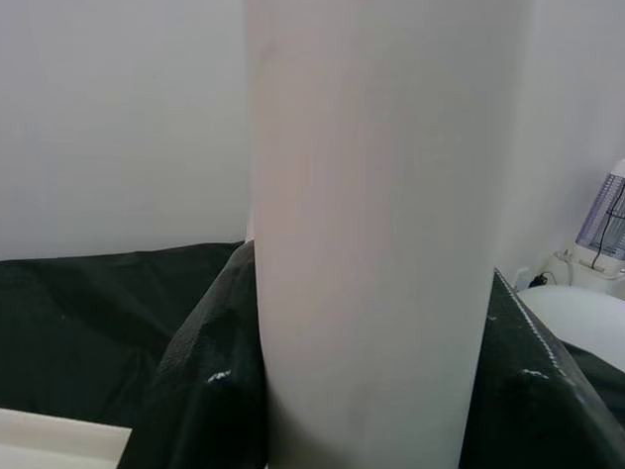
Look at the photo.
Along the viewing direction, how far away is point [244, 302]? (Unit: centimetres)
Around 6.3 cm.
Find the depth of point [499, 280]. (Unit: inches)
Looks like 2.7 in.
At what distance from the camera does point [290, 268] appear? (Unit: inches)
It's roughly 2.2 in from the lens.
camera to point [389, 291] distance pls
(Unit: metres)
Roughly 0.053 m.
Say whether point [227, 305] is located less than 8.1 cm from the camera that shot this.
Yes.
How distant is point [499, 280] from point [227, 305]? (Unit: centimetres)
Best guess: 4.6 cm.
